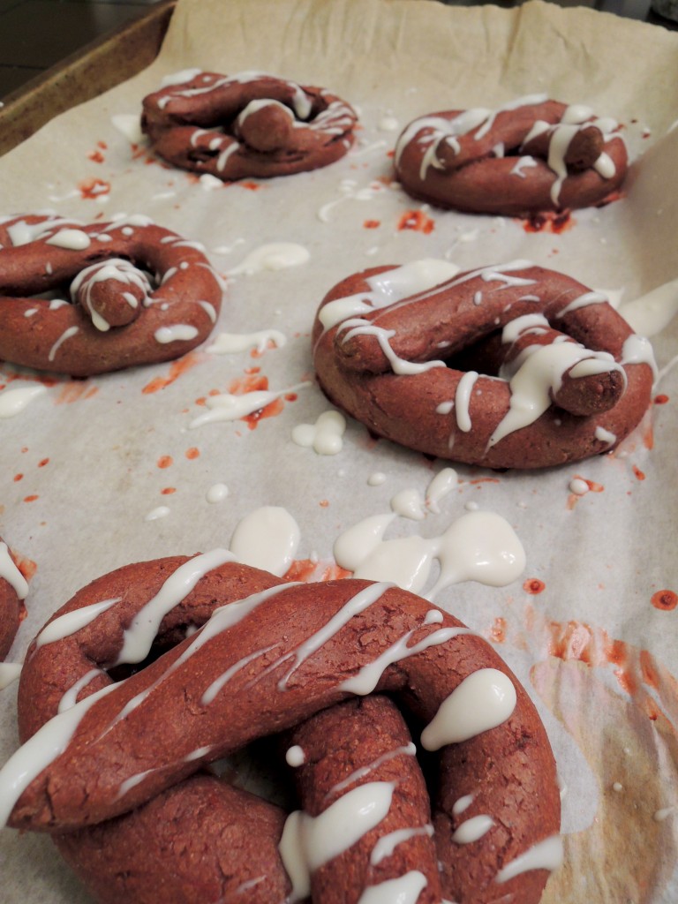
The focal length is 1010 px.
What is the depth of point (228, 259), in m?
0.335
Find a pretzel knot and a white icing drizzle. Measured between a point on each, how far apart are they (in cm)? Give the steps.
Pretzel knot: at (482, 364), depth: about 27.5 cm
White icing drizzle: at (417, 553), depth: about 24.4 cm
Difference in the image plane: about 5.3 cm
Depth difference = 27.5 - 24.4 = 3.1 cm
Total distance = sqrt(difference in the image plane^2 + depth difference^2) = sqrt(5.3^2 + 3.1^2) = 6.1 cm
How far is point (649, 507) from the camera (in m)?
0.251
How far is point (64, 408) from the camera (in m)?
0.286
